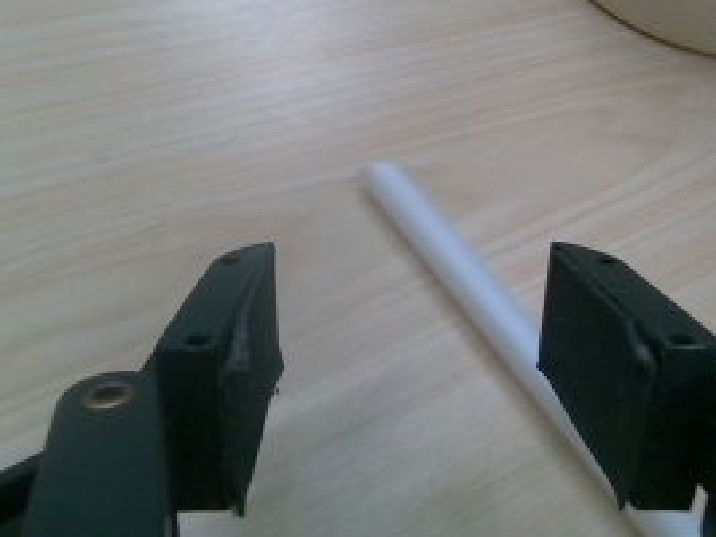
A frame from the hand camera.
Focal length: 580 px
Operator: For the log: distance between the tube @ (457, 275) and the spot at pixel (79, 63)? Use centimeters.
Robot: I'd say 15.6 centimeters.
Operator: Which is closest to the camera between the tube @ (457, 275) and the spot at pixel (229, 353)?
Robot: It's the spot at pixel (229, 353).
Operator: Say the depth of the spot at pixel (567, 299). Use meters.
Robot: Maybe 0.093 meters.
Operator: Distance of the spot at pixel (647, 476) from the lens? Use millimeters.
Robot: 75 millimeters, roughly.
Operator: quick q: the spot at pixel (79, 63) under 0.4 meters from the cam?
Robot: Yes.
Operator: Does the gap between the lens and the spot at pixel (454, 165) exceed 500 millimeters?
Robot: No.
